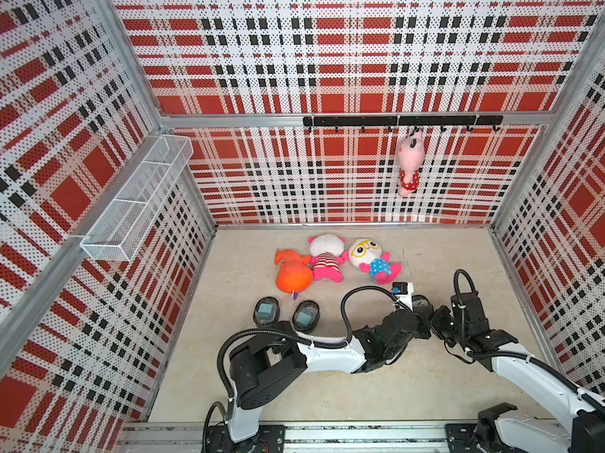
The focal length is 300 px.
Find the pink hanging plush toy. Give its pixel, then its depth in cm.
(409, 153), 91.9 cm
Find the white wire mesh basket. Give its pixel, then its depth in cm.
(153, 177), 83.8 cm
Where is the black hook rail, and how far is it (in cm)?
(335, 121), 90.1 cm
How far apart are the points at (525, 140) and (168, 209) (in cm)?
119.8
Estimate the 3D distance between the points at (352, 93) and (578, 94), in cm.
63.2
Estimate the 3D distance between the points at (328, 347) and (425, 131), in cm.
76.7
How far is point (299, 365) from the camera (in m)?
0.467
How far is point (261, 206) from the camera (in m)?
1.214
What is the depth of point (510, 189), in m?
1.135
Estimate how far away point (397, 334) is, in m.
0.629
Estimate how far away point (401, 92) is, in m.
0.870
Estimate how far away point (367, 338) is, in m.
0.671
